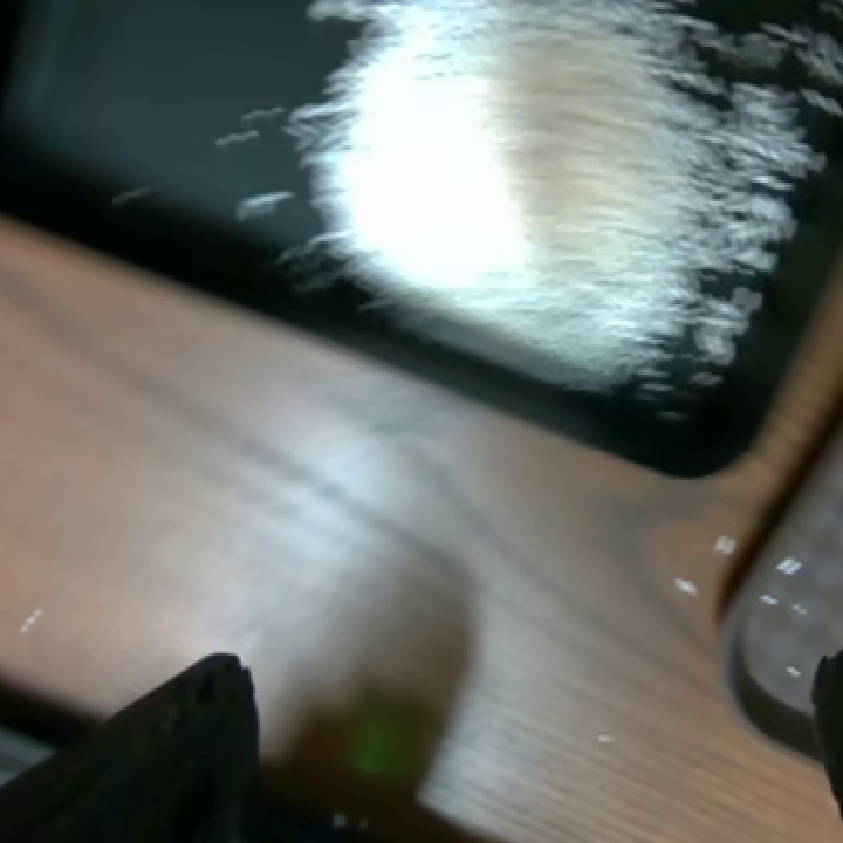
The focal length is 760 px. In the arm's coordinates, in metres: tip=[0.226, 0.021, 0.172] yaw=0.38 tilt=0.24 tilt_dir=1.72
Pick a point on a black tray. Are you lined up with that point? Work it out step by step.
Black tray: at (73, 97)
Where the gripper would land: (499, 417)
Error right in the picture ≈ -0.137 m
Error up in the picture ≈ 0.102 m
Picture right, in the arm's axes = (cos(yaw), sin(yaw)) = (cos(0.38), sin(0.38)) = (0.929, 0.371)
Picture up, in the arm's axes = (-sin(yaw), cos(yaw)) = (-0.371, 0.929)
Move = error right * picture right + error up * picture up = -0.137 * (0.929, 0.371) + 0.102 * (-0.371, 0.929) = (-0.165, 0.044) m
Target = tip + move = (0.226, 0.021) + (-0.165, 0.044) = (0.061, 0.065) m
Distance to move = sqrt((-0.165)^2 + 0.044^2) = 0.171 m
Lined up (within 0.02 m)? 0.171 >= 0.02, so no
